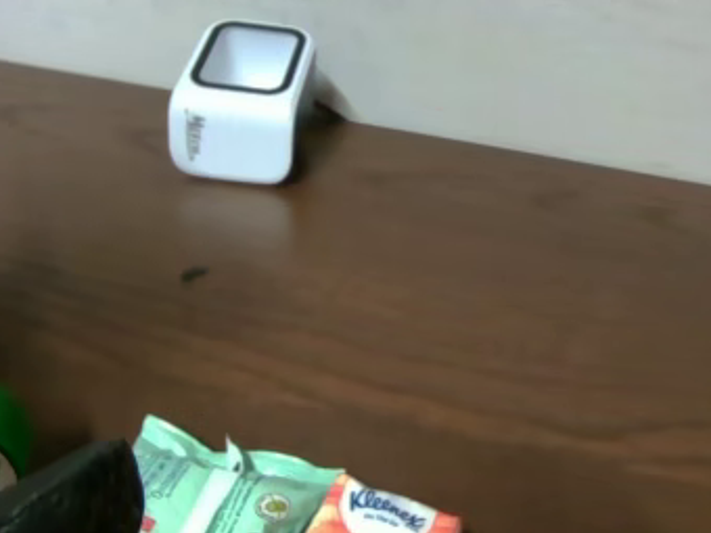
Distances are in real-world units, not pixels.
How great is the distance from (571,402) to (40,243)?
323 millimetres

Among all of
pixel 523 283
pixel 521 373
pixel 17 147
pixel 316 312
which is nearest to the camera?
pixel 521 373

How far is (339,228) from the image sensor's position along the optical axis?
0.47 metres

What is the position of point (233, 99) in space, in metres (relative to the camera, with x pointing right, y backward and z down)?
(-0.082, -0.486, -0.116)

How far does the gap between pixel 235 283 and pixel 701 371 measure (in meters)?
0.27

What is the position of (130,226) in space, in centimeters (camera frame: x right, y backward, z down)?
(-13.9, -45.7, -2.6)

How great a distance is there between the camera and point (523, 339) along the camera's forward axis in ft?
1.23

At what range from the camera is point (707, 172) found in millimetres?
540

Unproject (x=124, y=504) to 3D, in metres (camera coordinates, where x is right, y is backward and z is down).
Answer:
(-0.031, -0.100, 0.032)

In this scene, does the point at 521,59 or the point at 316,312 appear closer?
the point at 316,312

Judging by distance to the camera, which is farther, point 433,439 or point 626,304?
point 626,304

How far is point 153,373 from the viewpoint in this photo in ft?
1.15

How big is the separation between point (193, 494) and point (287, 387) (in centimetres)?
9.4

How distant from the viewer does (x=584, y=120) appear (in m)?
0.55

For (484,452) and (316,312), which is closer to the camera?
(484,452)

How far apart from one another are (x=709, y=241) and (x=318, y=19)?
36.7 cm

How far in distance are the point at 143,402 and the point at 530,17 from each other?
399 mm

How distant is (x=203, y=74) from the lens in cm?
50.7

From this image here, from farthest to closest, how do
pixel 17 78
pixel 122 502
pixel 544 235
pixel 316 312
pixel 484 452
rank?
pixel 17 78 > pixel 544 235 > pixel 316 312 > pixel 484 452 > pixel 122 502

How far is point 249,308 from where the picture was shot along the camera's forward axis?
393 mm

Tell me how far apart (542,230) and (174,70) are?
375 mm

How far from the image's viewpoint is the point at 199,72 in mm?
506

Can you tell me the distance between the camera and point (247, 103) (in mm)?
484
